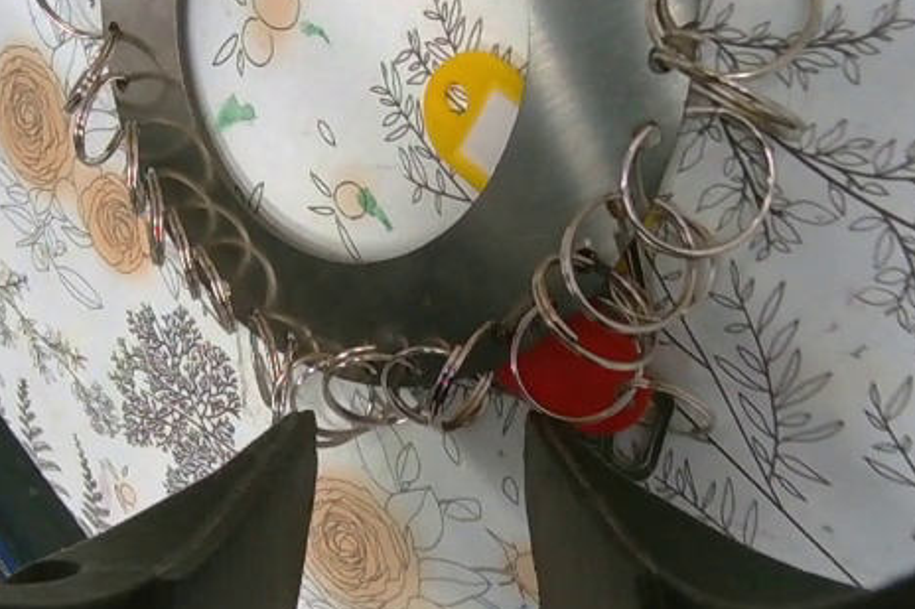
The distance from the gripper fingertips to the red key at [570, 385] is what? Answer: Estimated at 3.1 cm.
